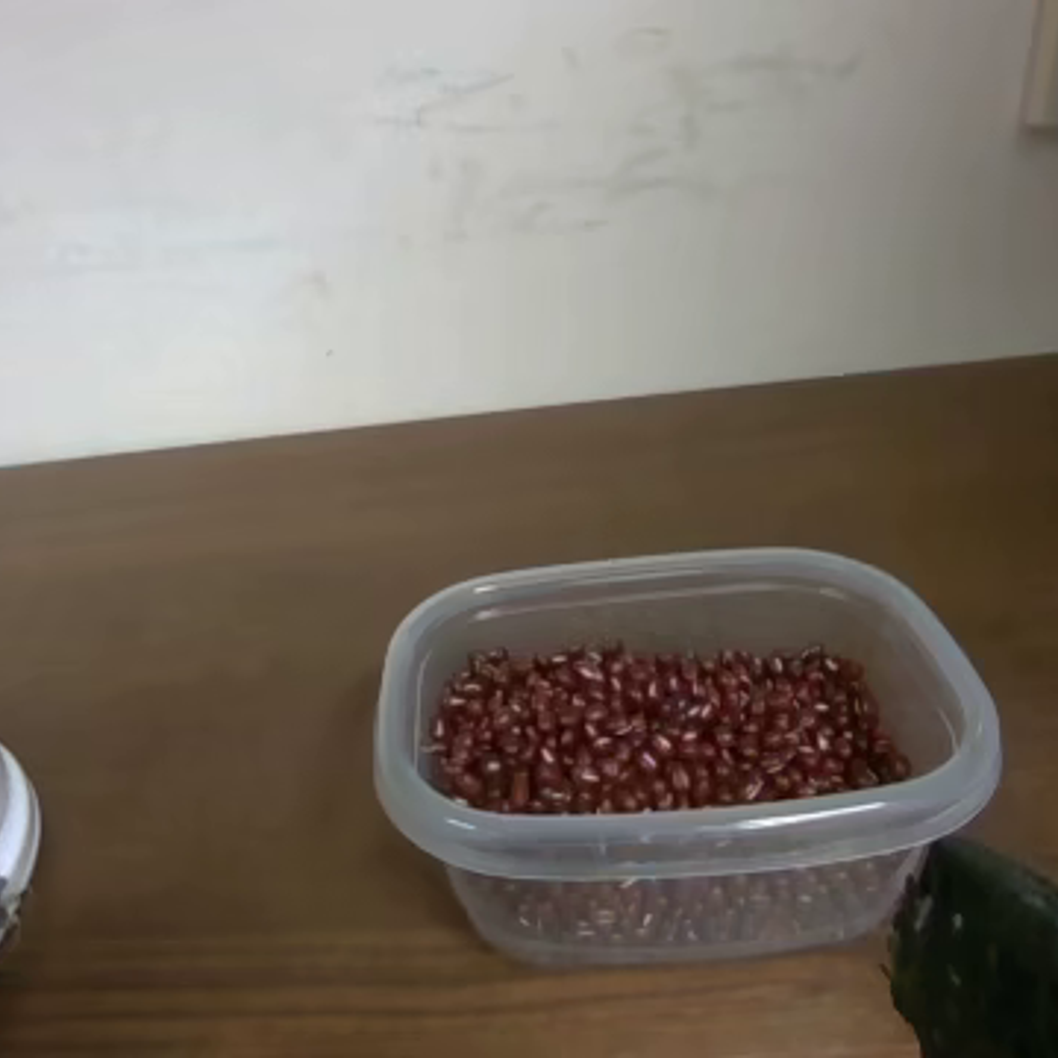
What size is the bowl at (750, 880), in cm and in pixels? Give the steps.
Physical size ≈ 15.5 cm
Edge pixels: (378, 783), (996, 731)
Size in pixels = √((996 - 378)² + (783 - 731)²) = 620 px
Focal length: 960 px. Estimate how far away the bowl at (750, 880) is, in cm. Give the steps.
Distance from the camera = focal length × physical size / size in pixels = 960 × 15.5 / 620 = 24.0 cm
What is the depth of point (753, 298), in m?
0.594
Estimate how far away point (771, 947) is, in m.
0.263
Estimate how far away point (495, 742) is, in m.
0.281
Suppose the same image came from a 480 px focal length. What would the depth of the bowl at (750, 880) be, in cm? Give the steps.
Distance from the camera = focal length × physical size / size in pixels = 480 × 15.5 / 620 = 12.0 cm
